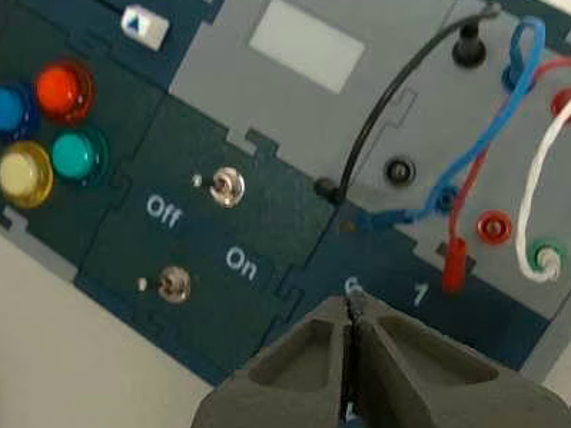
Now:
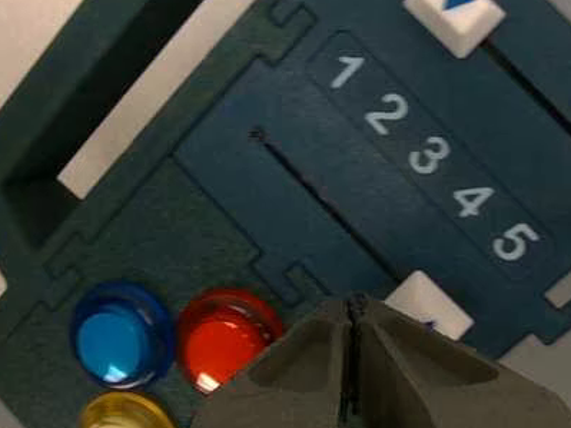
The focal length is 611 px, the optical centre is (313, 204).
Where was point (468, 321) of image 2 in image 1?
[167, 24]
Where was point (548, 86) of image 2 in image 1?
out of view
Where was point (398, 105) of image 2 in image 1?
out of view
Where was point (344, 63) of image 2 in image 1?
out of view
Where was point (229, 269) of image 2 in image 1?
[56, 50]
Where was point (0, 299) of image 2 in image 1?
out of view
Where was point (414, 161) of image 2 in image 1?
out of view
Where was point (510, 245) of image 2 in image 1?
out of view
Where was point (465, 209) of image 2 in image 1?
out of view
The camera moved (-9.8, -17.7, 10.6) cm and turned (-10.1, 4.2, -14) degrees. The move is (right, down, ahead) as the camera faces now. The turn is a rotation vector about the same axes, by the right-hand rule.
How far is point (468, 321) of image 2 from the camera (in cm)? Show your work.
Match in image 1: (167, 24)
Lens distortion: small
With the camera's turn undone = (167, 24) rotated by (10.1, -4.2, 14) degrees = (173, -144)
Disparity in y = -144 - 321 = -465 px
Pixels from centre = -144 - 204 = -348 px
Depth = (focal length × move down - pixels from centre × move ahead) / disparity = (611 × (-17.7) - (-348) × 10.6) / (-465) = (-10814.7 - (-3688.8)) / (-465) = -7125.9 / (-465) = 15.3 cm
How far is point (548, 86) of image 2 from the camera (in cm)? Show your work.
Match in image 1: out of view, so can't triangulate
Estimated depth ≈ 14.3 cm
